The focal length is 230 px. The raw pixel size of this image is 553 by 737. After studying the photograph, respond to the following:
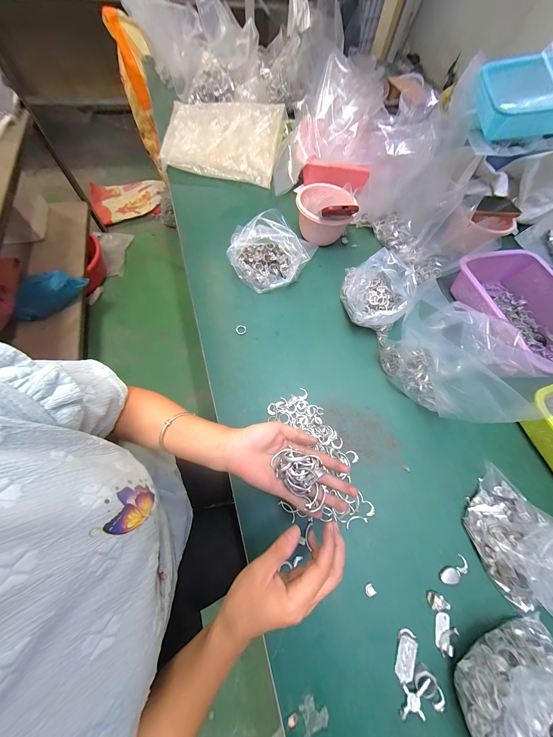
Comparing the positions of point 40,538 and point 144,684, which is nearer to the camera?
point 40,538

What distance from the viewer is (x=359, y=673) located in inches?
11.53

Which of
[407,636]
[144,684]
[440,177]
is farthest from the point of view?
[440,177]

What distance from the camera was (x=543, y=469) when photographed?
0.426 m

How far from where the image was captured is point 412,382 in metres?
0.455

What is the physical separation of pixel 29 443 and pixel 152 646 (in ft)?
0.645

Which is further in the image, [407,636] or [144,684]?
[407,636]

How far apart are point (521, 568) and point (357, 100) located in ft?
3.350

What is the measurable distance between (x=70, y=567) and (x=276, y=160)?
0.938m

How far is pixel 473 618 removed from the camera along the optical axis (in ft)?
1.062

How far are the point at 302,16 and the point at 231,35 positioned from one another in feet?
1.593

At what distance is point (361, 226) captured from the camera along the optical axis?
26.15 inches

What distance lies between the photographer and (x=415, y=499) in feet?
1.246

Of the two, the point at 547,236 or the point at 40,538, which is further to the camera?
the point at 547,236

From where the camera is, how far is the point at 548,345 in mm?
526

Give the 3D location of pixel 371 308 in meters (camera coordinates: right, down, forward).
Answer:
(0.193, -0.122, 0.476)

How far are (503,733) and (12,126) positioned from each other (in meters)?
1.893

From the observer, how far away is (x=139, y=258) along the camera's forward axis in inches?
56.88

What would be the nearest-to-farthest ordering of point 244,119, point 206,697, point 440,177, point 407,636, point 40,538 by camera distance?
point 40,538 < point 206,697 < point 407,636 < point 440,177 < point 244,119

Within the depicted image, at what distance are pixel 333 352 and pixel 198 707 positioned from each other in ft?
1.613

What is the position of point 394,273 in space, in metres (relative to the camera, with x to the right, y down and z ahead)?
(0.231, -0.186, 0.456)

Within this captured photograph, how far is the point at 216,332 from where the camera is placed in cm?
48.4

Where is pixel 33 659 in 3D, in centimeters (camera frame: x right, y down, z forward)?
(-14.6, 17.6, 14.1)
